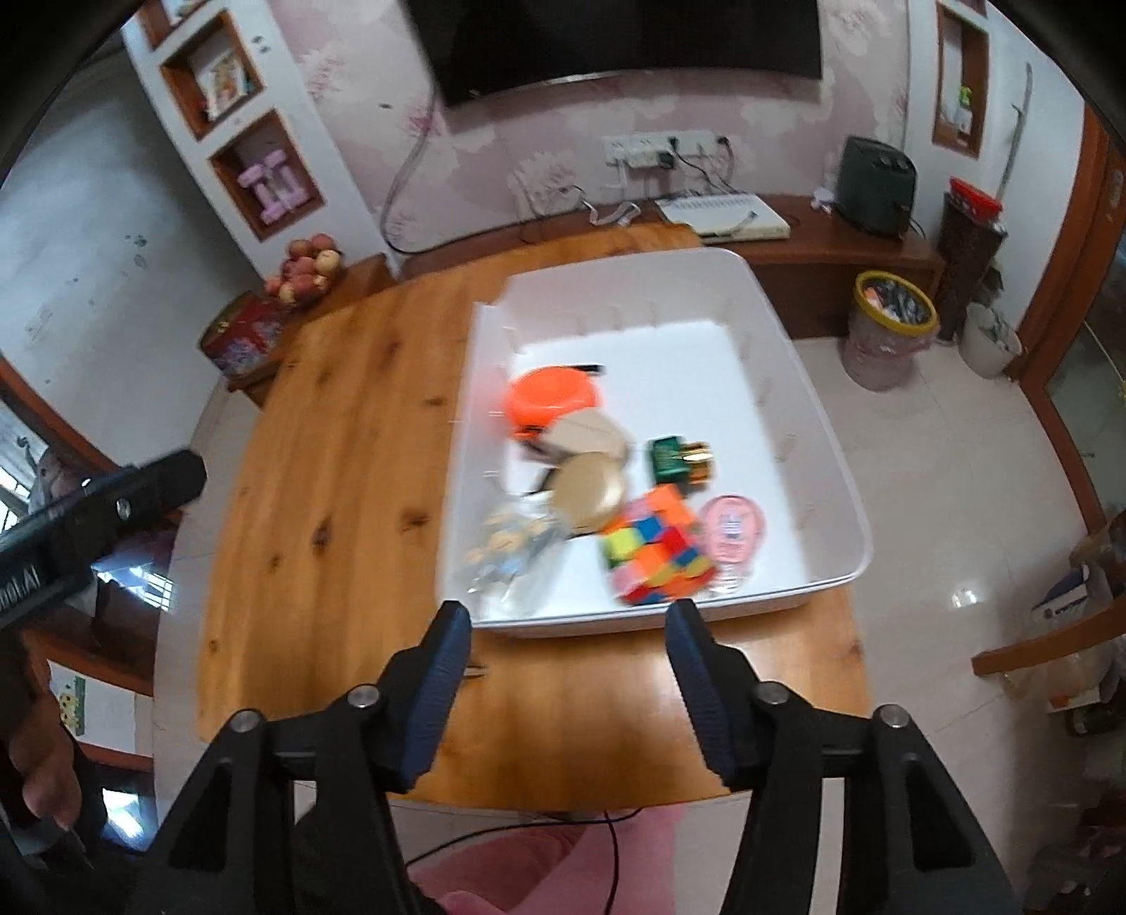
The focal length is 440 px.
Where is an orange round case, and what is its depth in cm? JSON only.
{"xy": [555, 398], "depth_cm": 33.8}
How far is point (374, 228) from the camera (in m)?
1.034
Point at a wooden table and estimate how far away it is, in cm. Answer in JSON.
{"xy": [331, 507], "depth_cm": 39.7}
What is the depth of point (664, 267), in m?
0.357
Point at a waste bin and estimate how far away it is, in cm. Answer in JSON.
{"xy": [890, 330], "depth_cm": 85.1}
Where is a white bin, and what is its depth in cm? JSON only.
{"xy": [808, 395], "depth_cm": 25.1}
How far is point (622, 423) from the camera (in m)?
0.370
